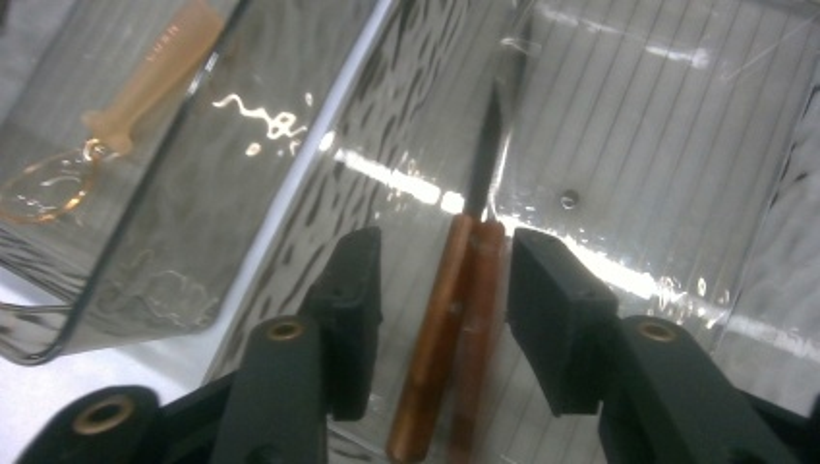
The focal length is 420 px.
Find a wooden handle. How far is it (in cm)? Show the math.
Pixel: (436, 341)
Opposite edges: (417, 334), (455, 345)
Apparent span = sqrt((455 - 417)^2 + (345 - 334)^2) = 40 px
Physical span: about 1.5 cm
Distance from the camera = focal length * physical span / apparent span = 420 * 1.5 / 40 = 15.8 cm
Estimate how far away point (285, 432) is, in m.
0.050
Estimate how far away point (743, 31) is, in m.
0.184
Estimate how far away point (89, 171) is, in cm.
20.0
